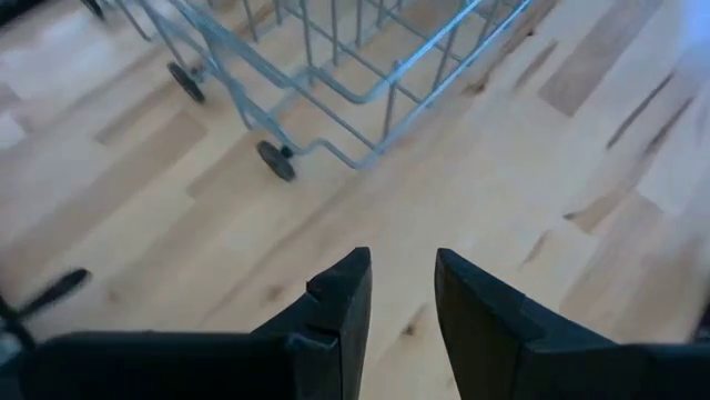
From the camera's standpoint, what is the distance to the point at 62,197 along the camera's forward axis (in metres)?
0.331

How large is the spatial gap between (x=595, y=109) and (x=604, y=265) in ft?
0.562

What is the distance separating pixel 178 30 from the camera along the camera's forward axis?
39.6cm

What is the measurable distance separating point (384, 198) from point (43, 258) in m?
0.305

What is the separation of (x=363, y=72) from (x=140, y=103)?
235 millimetres

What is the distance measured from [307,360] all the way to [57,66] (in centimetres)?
49.6

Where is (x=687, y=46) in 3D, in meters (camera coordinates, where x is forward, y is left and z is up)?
(0.418, -0.387, 0.184)

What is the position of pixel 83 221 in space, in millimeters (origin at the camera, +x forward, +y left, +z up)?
(323, 249, -17)

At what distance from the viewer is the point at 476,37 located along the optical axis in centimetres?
41.4

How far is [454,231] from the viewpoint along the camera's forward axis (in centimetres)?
32.9

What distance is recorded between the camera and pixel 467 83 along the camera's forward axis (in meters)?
0.390

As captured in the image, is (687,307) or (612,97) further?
(612,97)

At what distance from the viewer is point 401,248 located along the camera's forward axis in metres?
0.322

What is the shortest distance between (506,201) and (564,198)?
5.7cm

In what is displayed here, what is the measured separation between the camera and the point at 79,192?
33.3cm

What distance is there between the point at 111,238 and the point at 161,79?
17.5 centimetres

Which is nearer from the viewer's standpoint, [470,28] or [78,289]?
[78,289]

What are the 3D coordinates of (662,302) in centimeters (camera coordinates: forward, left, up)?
(31.1, -26.7, -8.7)

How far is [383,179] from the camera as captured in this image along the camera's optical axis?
34.6 centimetres

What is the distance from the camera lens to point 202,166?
1.133 ft

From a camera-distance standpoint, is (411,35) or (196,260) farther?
(411,35)
